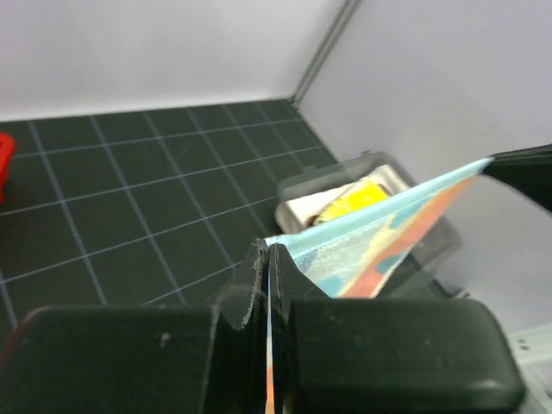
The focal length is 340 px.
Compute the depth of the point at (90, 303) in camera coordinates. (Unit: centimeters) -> roughly 48.3 centimetres
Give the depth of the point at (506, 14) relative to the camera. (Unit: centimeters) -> roughly 65.4 centimetres
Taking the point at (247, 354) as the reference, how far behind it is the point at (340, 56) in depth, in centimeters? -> roughly 88.4 centimetres
